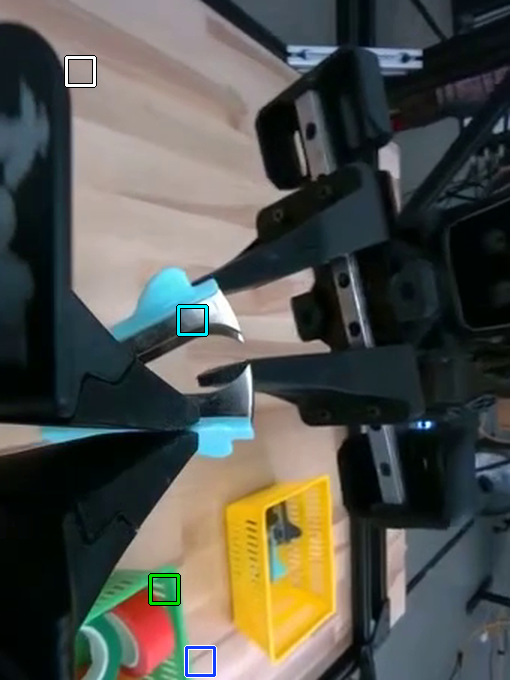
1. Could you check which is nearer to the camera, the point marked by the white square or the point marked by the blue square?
The point marked by the white square.
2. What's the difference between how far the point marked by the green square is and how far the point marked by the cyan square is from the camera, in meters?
0.192 m.
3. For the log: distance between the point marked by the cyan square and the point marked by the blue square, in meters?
0.411 m.
